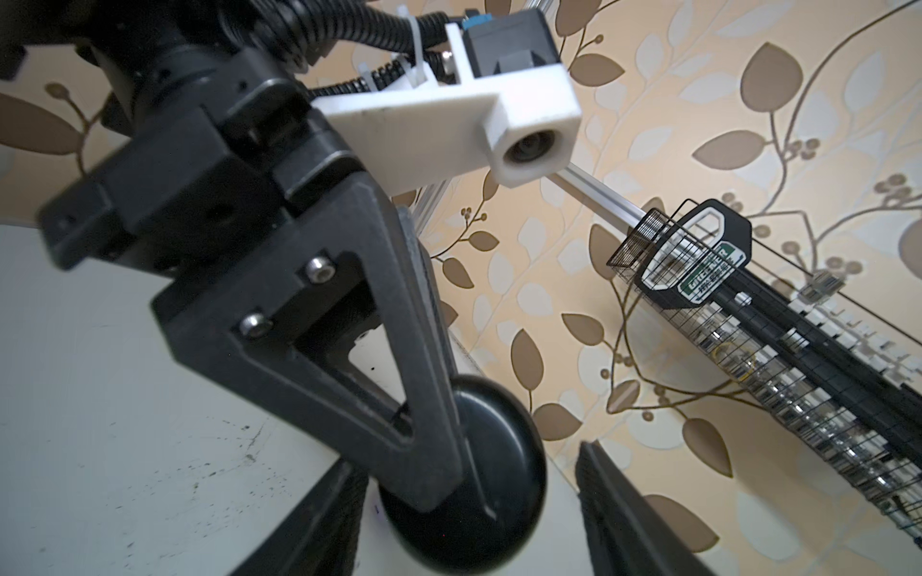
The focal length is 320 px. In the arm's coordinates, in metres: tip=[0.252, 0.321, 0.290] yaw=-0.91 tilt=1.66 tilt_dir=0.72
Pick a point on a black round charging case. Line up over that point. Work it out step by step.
Black round charging case: pixel (498, 474)
Going straight down, the gripper lands at: (469, 464)
Error right in the picture ~ 0.005 m
Error up in the picture ~ -0.006 m
Picture right, in the arm's axes = (cos(yaw), sin(yaw)) = (cos(-0.91), sin(-0.91)) = (0.614, -0.790)
Picture up, in the arm's axes = (-sin(yaw), cos(yaw)) = (0.790, 0.614)
Move = error right * picture right + error up * picture up = 0.005 * (0.614, -0.790) + (-0.006) * (0.790, 0.614) = (-0.002, -0.008) m
Target = tip + move = (0.252, 0.321) + (-0.002, -0.008) = (0.250, 0.313) m
Length of the move = sqrt((-0.002)**2 + (-0.008)**2) = 0.008 m
Lined up before moving (within 0.02 m)? 0.008 < 0.02, so yes
